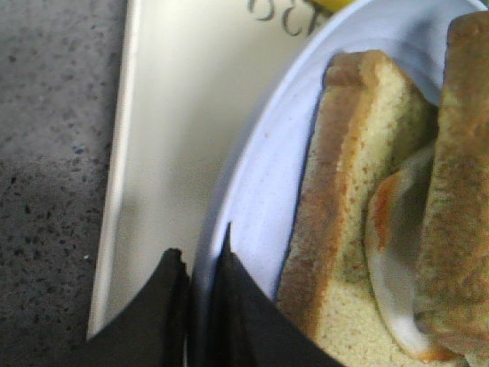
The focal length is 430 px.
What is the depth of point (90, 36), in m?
0.163
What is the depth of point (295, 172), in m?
0.162
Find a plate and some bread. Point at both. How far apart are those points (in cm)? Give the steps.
Plate: at (403, 22), depth ≈ 17.4 cm
Bread: at (452, 298), depth ≈ 12.7 cm
Gap across the image ≈ 9.7 cm
Depth gap = 17.4 - 12.7 = 4.7 cm
Total distance = √(gap across the image² + depth gap²) = √(9.7² + 4.7²) = 10.8 cm
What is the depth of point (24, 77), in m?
0.147
